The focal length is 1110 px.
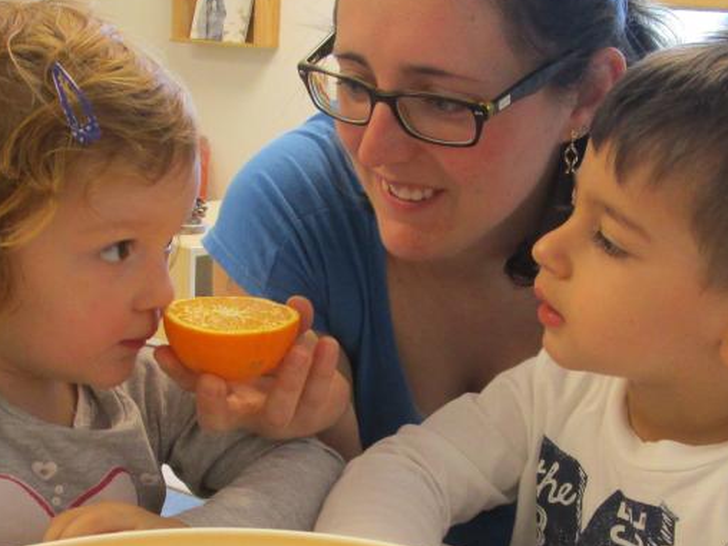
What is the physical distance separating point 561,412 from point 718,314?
198mm

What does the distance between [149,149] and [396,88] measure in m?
0.27

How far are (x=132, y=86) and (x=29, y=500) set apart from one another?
1.22ft

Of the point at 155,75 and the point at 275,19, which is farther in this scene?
the point at 275,19

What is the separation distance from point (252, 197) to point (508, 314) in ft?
1.12

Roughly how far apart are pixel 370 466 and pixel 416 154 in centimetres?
33

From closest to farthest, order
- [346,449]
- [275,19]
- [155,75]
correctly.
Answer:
[155,75]
[346,449]
[275,19]

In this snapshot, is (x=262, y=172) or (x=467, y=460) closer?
(x=467, y=460)

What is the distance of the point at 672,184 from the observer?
945mm

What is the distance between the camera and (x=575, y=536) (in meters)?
1.03

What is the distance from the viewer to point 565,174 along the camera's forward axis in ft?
4.19

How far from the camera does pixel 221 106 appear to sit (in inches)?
189

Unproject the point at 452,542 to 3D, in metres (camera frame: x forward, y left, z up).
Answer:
(1.25, -0.10, -0.31)

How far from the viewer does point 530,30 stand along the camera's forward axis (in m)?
1.13

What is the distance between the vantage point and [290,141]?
142 cm

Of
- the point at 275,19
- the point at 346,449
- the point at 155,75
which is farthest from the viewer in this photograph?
the point at 275,19

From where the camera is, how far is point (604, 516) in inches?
39.8

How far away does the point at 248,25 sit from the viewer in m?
4.61

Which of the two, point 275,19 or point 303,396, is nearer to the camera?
point 303,396

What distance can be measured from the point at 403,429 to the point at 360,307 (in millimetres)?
273

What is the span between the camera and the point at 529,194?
127 centimetres

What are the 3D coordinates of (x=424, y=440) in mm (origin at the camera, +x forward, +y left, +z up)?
(1058, -58, -161)

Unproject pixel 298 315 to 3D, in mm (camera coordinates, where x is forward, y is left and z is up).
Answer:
(1039, 61, -41)
